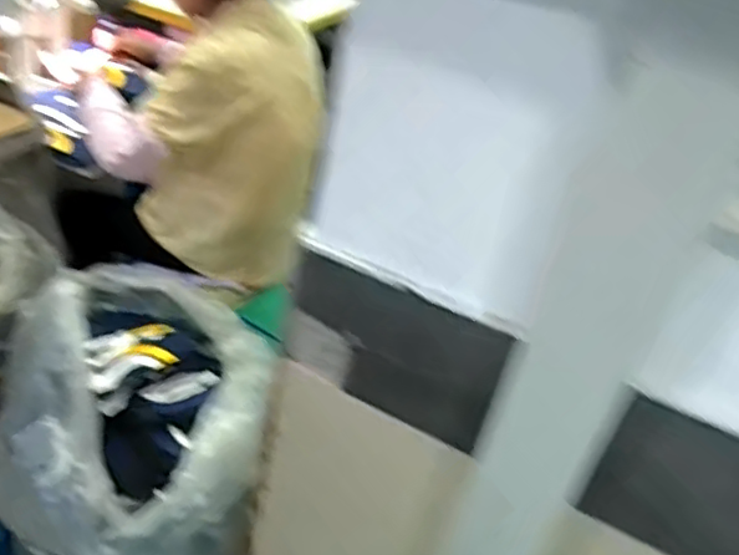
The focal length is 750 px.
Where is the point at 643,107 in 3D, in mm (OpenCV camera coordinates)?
(232, -146, 685)

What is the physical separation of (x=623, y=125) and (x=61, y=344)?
3.025 feet

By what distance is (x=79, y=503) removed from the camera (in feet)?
3.463

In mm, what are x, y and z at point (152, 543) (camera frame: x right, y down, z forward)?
(-326, 399, 1097)

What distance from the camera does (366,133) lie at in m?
0.834

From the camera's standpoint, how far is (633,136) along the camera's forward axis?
27.59 inches

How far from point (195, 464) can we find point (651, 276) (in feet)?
2.343

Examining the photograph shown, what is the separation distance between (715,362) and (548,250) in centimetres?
18.2

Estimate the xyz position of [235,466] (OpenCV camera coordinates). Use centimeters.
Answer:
(-20.6, 28.8, 113.4)

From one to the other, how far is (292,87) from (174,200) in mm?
308

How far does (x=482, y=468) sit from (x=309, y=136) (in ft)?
2.274

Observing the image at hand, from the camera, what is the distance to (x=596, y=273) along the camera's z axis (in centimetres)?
76.3

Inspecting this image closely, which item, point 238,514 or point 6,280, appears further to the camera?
point 6,280

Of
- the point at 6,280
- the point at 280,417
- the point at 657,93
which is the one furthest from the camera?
the point at 6,280

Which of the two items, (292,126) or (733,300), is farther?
(292,126)

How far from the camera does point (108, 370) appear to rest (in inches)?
47.18

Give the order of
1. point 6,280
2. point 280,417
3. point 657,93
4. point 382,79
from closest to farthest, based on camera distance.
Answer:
point 657,93 < point 382,79 < point 280,417 < point 6,280

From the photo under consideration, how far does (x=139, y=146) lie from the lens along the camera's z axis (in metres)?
1.337

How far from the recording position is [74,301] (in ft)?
3.933

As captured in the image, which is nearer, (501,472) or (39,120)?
(501,472)

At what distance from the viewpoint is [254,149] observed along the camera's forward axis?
1.325m

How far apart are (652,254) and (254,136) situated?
779 millimetres

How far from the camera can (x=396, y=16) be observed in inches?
29.18
